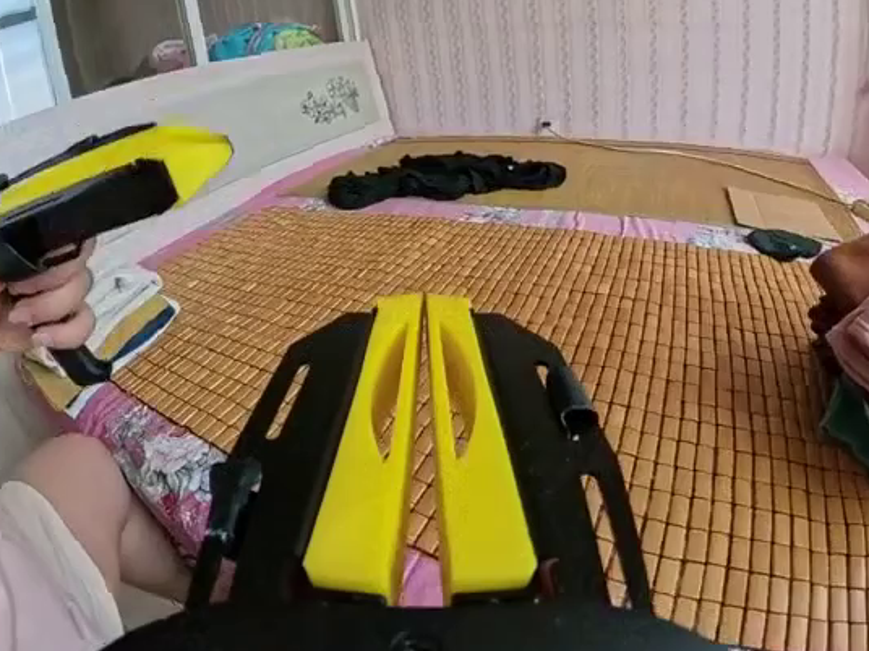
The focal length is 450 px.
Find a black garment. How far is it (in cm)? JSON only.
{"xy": [441, 177], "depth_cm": 144.2}
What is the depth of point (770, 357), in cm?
57.6
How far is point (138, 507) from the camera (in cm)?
59.9
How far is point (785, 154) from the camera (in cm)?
148.6
